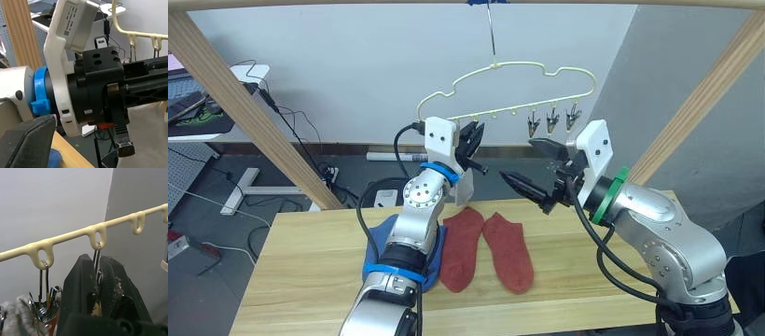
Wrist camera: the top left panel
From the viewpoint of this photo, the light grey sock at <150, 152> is 10.9 inches away.
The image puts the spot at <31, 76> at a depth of 8.4 inches.
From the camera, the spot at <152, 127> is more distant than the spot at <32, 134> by 6.9 inches.
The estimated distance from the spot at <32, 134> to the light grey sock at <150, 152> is 8.7 inches.
